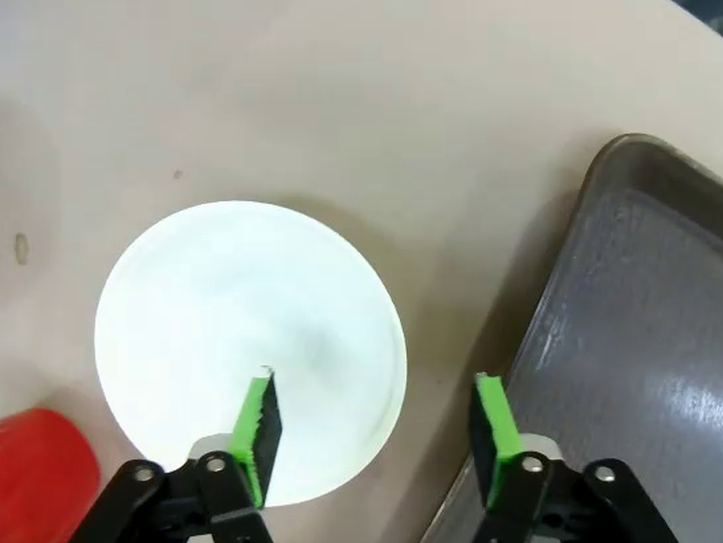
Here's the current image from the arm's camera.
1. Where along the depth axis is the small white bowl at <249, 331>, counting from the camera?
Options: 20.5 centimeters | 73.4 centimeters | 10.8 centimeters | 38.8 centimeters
20.5 centimeters
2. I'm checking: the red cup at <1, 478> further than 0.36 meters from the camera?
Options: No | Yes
No
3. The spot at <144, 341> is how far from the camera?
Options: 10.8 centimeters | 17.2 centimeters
17.2 centimeters
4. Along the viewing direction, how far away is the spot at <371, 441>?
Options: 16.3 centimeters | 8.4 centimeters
16.3 centimeters
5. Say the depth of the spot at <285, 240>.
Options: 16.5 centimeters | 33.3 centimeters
16.5 centimeters
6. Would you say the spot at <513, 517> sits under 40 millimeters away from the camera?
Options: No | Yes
No
